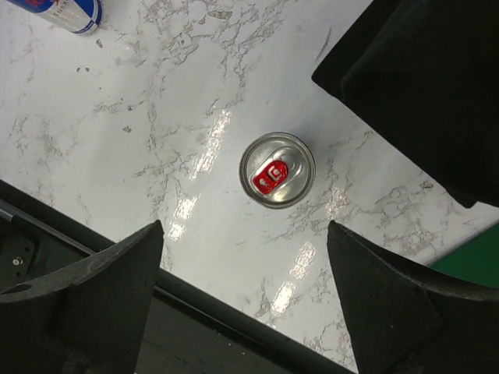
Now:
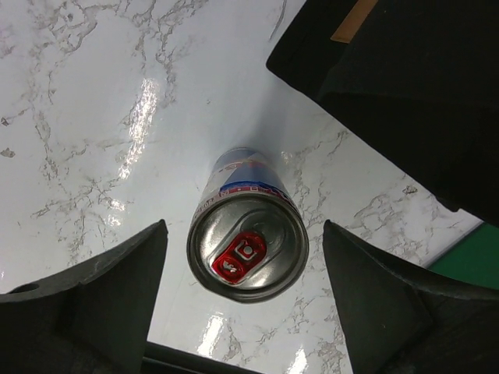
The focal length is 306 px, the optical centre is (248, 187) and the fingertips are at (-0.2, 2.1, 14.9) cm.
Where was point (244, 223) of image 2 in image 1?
[277, 154]
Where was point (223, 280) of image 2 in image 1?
[258, 192]
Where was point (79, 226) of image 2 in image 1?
[163, 186]
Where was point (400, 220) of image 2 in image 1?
[417, 211]
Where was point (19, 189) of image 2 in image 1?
[129, 155]
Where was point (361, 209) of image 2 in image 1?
[382, 197]
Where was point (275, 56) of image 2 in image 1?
[318, 72]
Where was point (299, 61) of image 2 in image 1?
[336, 75]
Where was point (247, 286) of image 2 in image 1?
[273, 199]
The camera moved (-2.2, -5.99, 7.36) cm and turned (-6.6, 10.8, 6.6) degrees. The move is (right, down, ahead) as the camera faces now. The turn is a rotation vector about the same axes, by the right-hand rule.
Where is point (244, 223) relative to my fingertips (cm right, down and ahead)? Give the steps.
In image 1: (277, 154)
Lens distortion: small
Without the rotation = (277, 154) rotated by (6.6, -10.8, -6.6) degrees = (213, 118)
Disparity in y = 118 - 223 = -105 px
Pixels from centre = 118 - 187 = -69 px
Depth = (focal length * move down - pixels from centre * move ahead) / disparity = (306 * (-5.99) - (-69) * 7.36) / (-105) = (-1832.94 - (-507.84)) / (-105) = -1325.1 / (-105) = 12.6 cm
Right of the camera = (x - centre x) * depth / focal length = (244 - 248) * 12.6 / 306 = -0.2 cm
Down from the camera = (y - centre y) * depth / focal length = (223 - 187) * 12.6 / 306 = 1.5 cm
From the fingertips = (right, down, depth) - fingertips = (-0.2, 1.5, 12.6) - (-0.2, 2.1, 14.9) = (0.0, -0.6, -2.3) cm
Would the fingertips close on that exact spot? no
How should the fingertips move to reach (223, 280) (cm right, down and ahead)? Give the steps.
In image 1: (258, 192)
Lens distortion: small
Without the rotation = (258, 192) rotated by (6.6, -10.8, -6.6) degrees = (198, 159)
Disparity in y = 159 - 280 = -121 px
Pixels from centre = 159 - 187 = -28 px
Depth = (focal length * move down - pixels from centre * move ahead) / disparity = (306 * (-5.99) - (-28) * 7.36) / (-121) = (-1832.94 - (-206.08)) / (-121) = -1626.86 / (-121) = 13.4 cm
Right of the camera = (x - centre x) * depth / focal length = (223 - 248) * 13.4 / 306 = -1.1 cm
Down from the camera = (y - centre y) * depth / focal length = (280 - 187) * 13.4 / 306 = 4.1 cm
From the fingertips = (right, down, depth) - fingertips = (-1.1, 4.1, 13.4) - (-0.2, 2.1, 14.9) = (-0.9, 2.0, -1.5) cm
Would the fingertips close on that exact spot? maybe
